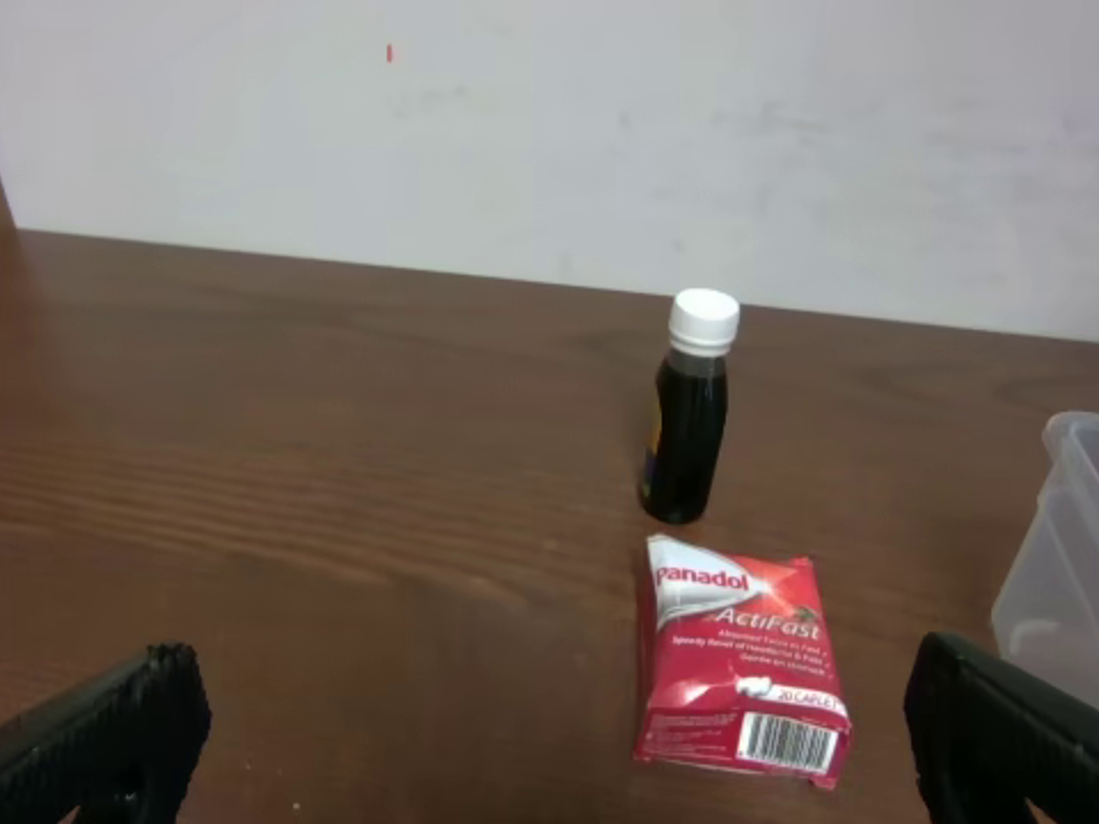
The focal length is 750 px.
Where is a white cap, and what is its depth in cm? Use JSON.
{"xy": [704, 310], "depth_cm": 31.9}
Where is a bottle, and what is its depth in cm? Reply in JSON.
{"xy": [683, 447], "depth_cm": 34.5}
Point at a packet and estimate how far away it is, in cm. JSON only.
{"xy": [745, 699], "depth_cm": 24.9}
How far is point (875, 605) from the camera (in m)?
0.331
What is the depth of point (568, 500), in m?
0.383
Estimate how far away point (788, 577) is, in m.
0.298
